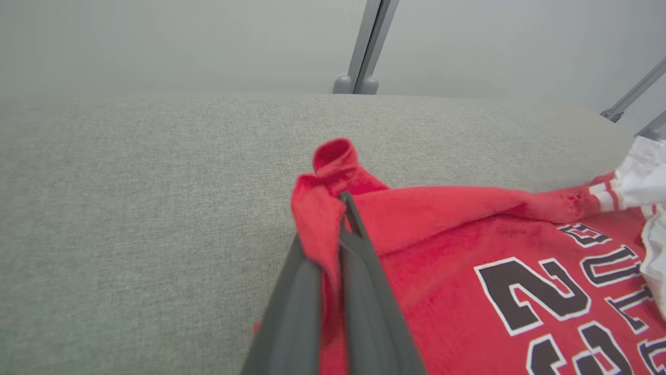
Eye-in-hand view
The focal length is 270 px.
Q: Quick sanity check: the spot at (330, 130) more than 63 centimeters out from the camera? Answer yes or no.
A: No
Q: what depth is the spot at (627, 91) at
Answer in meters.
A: 0.910 meters
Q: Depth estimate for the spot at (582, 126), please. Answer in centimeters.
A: 41.2 centimeters
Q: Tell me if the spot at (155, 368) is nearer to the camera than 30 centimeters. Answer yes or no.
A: Yes
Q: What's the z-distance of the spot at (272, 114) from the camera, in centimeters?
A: 26.5 centimeters
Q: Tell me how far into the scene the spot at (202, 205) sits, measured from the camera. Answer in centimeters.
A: 17.9 centimeters
